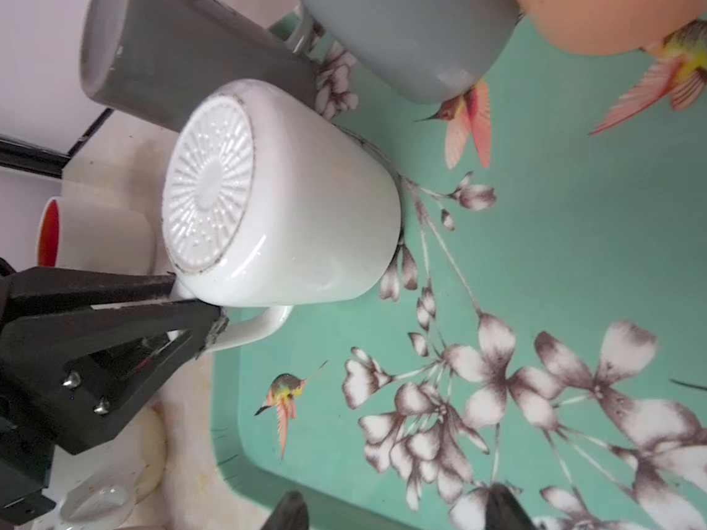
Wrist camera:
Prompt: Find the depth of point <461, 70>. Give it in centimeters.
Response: 20.1 cm

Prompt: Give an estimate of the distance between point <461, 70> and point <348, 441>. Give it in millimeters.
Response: 199 mm

